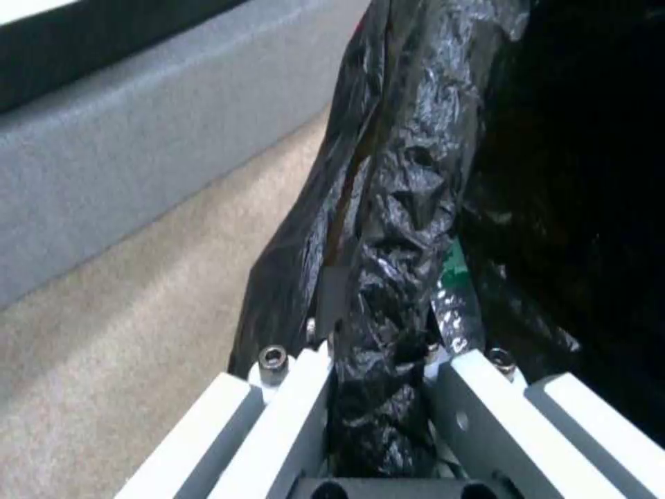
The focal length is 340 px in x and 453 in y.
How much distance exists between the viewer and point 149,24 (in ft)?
1.043

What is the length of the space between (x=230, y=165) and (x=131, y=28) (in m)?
0.214

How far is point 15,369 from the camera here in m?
0.363

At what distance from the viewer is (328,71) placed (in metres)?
0.576

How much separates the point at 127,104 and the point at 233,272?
19.1cm

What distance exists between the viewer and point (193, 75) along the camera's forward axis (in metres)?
0.371

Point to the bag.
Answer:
(402,208)

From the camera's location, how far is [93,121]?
1.046 feet

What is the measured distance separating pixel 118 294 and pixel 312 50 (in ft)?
1.207

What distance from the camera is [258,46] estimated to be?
41.9cm

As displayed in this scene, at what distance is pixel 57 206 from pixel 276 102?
0.287m

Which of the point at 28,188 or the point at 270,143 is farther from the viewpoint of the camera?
the point at 270,143

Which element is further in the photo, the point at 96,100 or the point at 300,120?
the point at 300,120

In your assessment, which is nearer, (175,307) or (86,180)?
(86,180)

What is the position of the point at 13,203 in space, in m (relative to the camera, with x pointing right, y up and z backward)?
(-0.299, 0.035, -0.312)

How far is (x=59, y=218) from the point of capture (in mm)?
356

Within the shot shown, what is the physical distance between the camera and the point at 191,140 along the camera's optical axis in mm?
423

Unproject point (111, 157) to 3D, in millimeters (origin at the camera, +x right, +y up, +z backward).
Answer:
(-236, 76, -355)
